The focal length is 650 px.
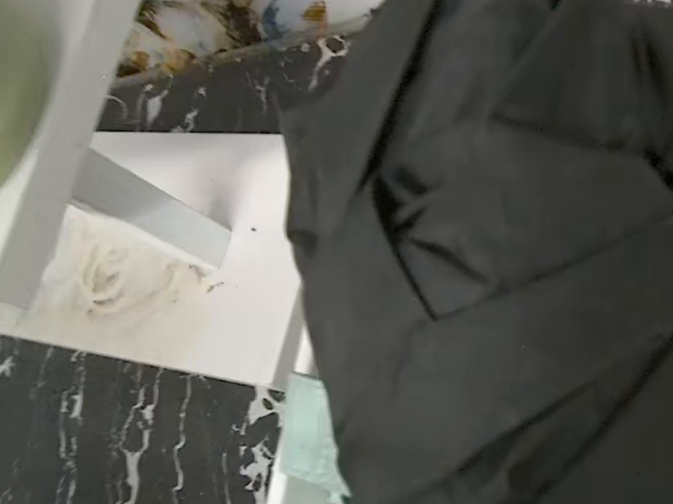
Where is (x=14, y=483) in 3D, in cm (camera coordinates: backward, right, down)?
(-50.2, -20.5, 14.9)

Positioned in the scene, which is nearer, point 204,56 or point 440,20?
point 440,20

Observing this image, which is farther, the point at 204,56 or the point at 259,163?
the point at 204,56

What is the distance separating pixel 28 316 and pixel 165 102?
172 millimetres

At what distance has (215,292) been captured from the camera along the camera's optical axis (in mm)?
439

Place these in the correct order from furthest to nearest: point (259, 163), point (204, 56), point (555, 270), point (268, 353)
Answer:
1. point (204, 56)
2. point (259, 163)
3. point (268, 353)
4. point (555, 270)

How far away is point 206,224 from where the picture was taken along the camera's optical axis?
0.435 metres

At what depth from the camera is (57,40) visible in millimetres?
314

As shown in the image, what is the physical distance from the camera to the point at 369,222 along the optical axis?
73 millimetres

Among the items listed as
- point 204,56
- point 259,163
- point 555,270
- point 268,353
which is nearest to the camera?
point 555,270

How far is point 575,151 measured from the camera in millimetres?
63

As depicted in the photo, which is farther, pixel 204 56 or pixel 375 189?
pixel 204 56

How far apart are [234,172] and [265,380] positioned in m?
0.135

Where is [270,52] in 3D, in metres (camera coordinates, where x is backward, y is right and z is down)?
(-0.515, -0.038, -0.128)

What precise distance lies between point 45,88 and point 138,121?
26.5cm

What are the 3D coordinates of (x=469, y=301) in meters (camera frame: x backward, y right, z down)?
(-0.065, 0.013, 0.005)

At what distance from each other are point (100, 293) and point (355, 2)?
0.253 metres

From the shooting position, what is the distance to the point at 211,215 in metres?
0.464

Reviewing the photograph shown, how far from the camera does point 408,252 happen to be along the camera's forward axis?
0.070 m

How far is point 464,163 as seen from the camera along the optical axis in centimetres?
6.6

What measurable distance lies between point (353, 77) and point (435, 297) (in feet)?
0.089

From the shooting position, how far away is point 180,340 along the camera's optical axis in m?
0.441
